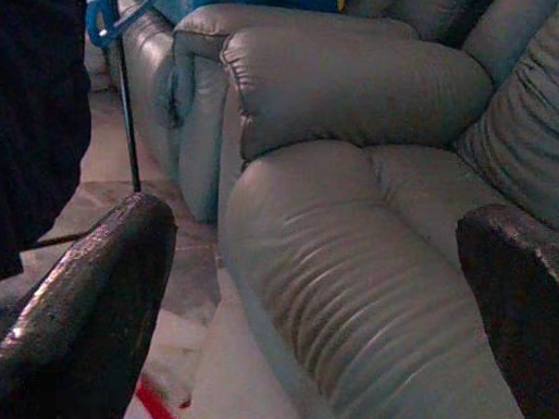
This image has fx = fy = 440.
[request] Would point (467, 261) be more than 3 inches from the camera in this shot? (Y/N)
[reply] Y
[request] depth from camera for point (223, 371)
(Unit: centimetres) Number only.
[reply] 86.1
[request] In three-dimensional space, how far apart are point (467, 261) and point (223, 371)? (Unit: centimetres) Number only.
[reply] 83.3
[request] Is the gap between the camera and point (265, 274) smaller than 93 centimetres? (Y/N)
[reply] Y
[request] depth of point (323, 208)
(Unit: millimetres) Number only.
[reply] 595
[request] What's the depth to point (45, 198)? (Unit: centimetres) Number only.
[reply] 50.2
